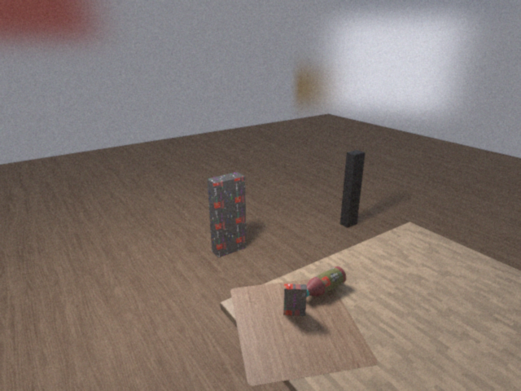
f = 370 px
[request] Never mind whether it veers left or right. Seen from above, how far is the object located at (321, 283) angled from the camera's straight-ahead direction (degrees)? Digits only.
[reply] 53
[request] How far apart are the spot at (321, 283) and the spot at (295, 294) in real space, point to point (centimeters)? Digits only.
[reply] 13
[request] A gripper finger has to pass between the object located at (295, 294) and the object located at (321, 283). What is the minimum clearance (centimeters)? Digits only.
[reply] 3
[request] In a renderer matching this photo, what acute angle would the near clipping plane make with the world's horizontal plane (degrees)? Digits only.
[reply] 66
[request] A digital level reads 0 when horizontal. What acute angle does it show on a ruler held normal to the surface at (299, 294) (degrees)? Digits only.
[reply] 0
